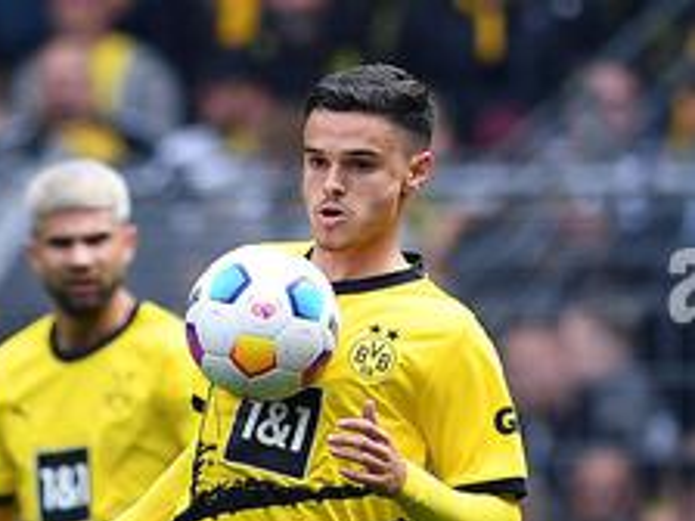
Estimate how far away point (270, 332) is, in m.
13.367
